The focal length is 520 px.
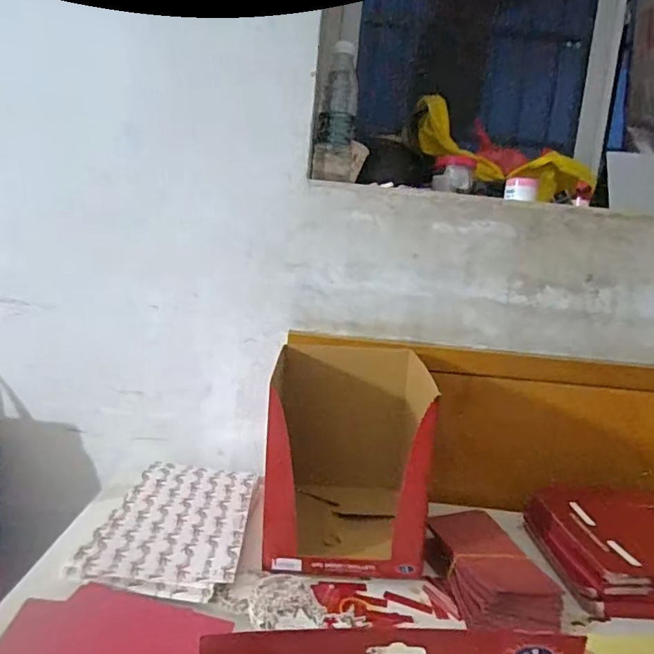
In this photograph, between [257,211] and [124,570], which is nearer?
[124,570]

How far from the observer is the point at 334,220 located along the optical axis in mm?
826

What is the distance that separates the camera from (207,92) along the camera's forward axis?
78.4 centimetres

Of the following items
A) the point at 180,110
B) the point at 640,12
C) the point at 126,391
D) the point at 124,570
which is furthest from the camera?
the point at 640,12

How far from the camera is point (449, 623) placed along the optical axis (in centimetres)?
59.3

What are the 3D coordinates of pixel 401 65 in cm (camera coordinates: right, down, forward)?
(20.9, -73.7, 145.7)

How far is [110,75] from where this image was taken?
2.588ft

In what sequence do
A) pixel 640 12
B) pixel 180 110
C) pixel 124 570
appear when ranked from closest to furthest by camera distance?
pixel 124 570
pixel 180 110
pixel 640 12

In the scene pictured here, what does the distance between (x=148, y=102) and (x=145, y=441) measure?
545 millimetres

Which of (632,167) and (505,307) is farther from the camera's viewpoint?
(632,167)

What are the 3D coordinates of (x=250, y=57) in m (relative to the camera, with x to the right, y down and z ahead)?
(-0.116, -0.410, 0.788)

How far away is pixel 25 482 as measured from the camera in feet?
3.002

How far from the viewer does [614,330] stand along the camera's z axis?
858 millimetres

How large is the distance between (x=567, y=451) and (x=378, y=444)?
0.312m

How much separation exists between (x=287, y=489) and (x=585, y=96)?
136.8cm

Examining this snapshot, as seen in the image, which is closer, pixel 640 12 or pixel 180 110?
pixel 180 110

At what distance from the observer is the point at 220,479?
821 mm

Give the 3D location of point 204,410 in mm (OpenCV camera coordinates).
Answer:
(-210, 144, 887)

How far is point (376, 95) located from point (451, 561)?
126.2cm

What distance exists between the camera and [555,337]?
0.868 meters

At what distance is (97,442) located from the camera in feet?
2.895

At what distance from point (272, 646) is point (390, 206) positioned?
0.675 meters

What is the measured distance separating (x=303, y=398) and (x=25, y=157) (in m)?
0.553
